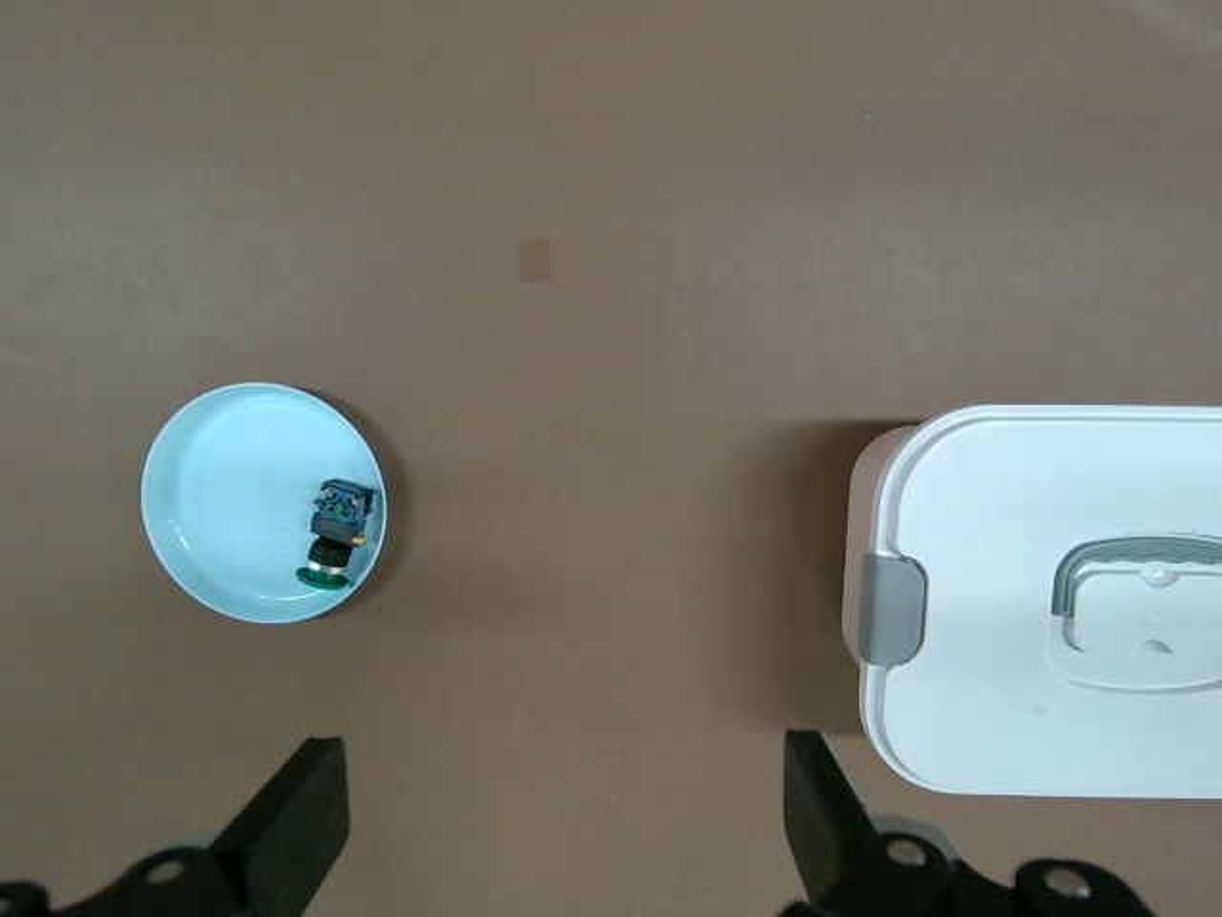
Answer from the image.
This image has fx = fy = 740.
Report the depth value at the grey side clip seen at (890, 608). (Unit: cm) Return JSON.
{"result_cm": 42.5}
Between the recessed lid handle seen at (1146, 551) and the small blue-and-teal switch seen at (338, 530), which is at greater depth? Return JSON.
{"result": "small blue-and-teal switch"}
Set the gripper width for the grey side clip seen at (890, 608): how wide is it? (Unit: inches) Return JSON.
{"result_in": 1.4}
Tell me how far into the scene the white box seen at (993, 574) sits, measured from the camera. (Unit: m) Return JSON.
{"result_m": 0.426}
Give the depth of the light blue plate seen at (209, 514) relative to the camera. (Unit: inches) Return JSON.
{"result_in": 22.6}
